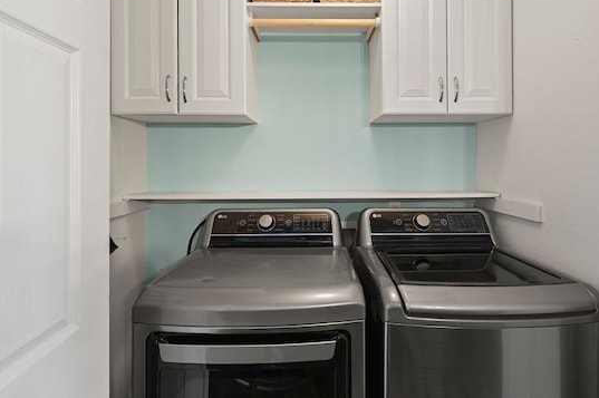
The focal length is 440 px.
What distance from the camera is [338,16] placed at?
1.84 m

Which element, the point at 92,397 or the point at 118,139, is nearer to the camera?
the point at 92,397

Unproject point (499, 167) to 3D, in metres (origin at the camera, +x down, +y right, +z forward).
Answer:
(-0.14, 0.86, 1.84)

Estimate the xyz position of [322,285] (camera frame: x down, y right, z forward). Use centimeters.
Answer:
(25, 7, 126)

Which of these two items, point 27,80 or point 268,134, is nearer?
point 27,80

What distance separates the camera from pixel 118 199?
5.87 feet

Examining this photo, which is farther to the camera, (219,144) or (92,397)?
(219,144)

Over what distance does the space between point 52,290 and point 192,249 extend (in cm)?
135

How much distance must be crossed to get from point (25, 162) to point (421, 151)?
5.71ft

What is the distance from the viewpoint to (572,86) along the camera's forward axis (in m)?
1.33

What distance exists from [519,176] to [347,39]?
100cm

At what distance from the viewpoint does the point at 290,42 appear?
2.07 meters

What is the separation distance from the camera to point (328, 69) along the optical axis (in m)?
2.09

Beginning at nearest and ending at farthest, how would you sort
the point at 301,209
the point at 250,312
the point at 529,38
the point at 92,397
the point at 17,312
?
the point at 17,312 < the point at 92,397 < the point at 250,312 < the point at 529,38 < the point at 301,209

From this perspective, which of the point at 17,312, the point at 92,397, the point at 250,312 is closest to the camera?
the point at 17,312

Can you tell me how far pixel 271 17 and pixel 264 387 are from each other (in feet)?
4.77

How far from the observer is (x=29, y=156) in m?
0.70

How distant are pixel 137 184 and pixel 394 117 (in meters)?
1.17

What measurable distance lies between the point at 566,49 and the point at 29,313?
5.21 feet

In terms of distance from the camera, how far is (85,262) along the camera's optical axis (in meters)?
0.86

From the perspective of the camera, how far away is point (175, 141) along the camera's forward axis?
2106mm

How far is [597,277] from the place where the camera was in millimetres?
1228

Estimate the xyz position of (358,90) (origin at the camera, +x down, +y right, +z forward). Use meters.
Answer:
(-0.52, 0.29, 2.08)
